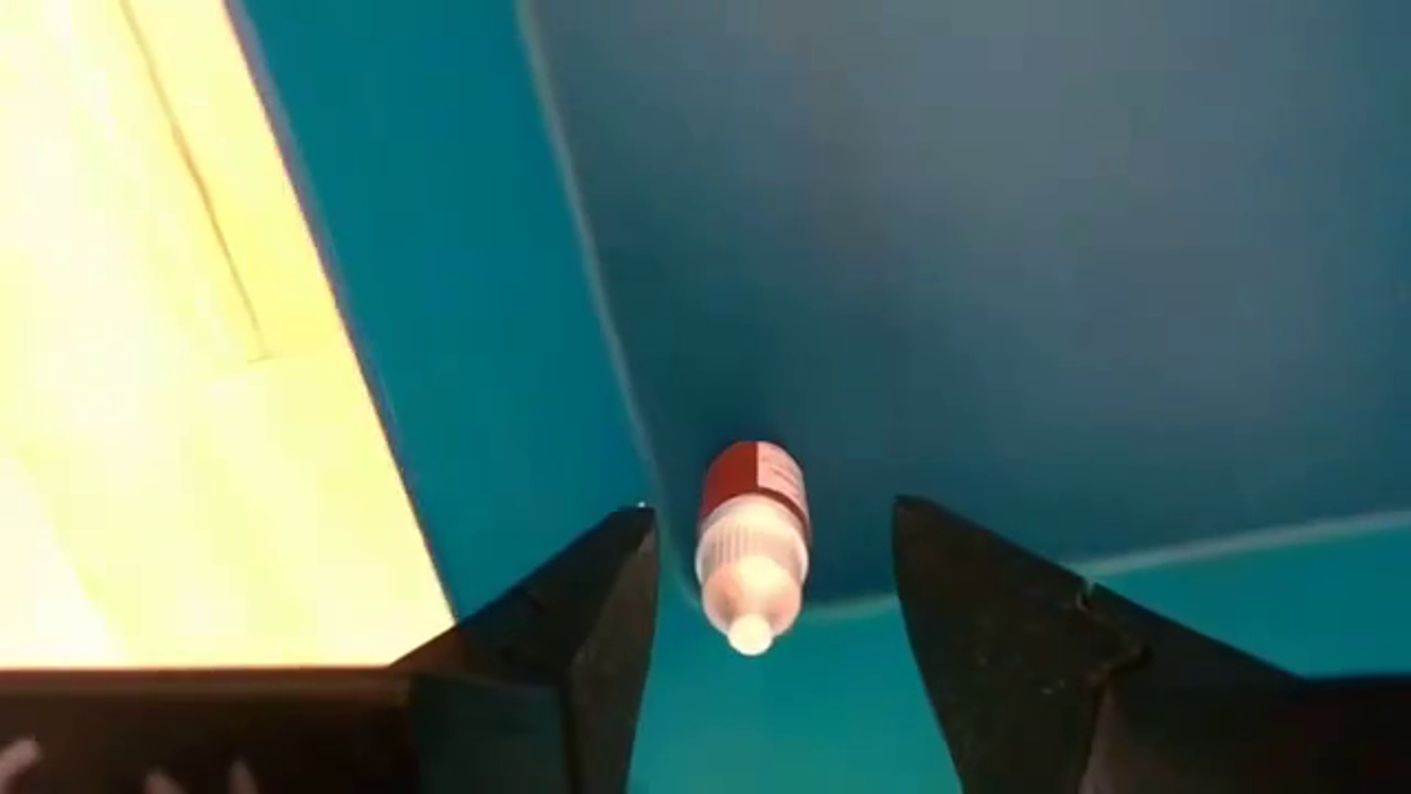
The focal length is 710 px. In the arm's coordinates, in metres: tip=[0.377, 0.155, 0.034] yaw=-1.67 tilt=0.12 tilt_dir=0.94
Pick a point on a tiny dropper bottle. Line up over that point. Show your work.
Tiny dropper bottle: pixel (750, 537)
Spot straight below the gripper: (778, 486)
Offset right in the picture ≈ -0.004 m
Offset up in the picture ≈ -0.003 m
Picture right, in the arm's axes = (cos(yaw), sin(yaw)) = (cos(-1.67), sin(-1.67)) = (-0.099, -0.995)
Picture up, in the arm's axes = (-sin(yaw), cos(yaw)) = (0.995, -0.099)
Move = offset right × picture right + offset up × picture up = -0.004 × (-0.099, -0.995) + (-0.003) × (0.995, -0.099) = (-0.003, 0.004) m
Target = tip + move = (0.377, 0.155) + (-0.003, 0.004) = (0.374, 0.159) m
Distance to move = √((-0.003)² + 0.004²) = 0.005 m
Already lined up (within 0.02 m)? 0.005 < 0.02, so yes
